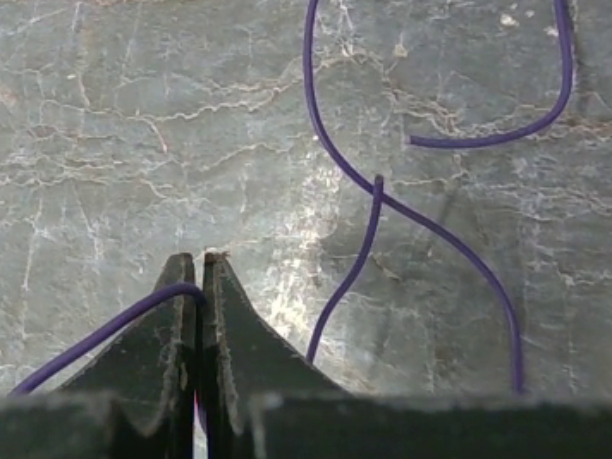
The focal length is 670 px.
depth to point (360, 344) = 0.181m
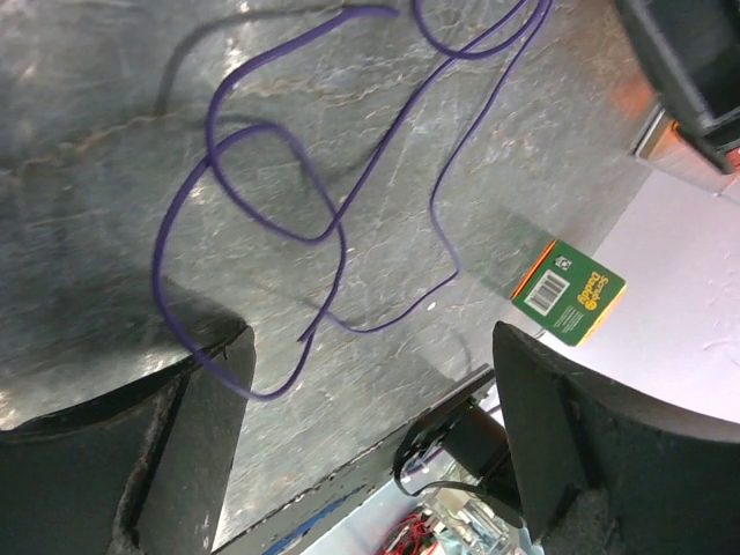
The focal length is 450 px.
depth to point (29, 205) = 0.080m
